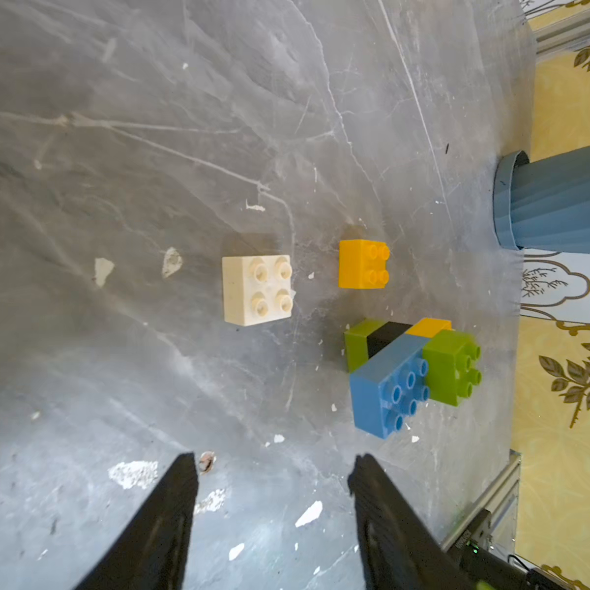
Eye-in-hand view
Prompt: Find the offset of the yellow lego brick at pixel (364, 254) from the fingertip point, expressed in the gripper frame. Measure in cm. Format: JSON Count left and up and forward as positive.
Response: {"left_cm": -6.4, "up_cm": 0.7, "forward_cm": 14.6}

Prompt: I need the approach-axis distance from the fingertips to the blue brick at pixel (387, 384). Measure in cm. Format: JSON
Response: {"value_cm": 7.3}

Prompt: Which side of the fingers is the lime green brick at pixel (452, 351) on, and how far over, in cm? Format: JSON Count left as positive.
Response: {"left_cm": -10.5}

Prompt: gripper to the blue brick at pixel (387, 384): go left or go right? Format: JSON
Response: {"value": "right"}

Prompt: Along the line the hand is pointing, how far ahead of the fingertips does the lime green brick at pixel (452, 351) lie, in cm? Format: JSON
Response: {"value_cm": 9.1}

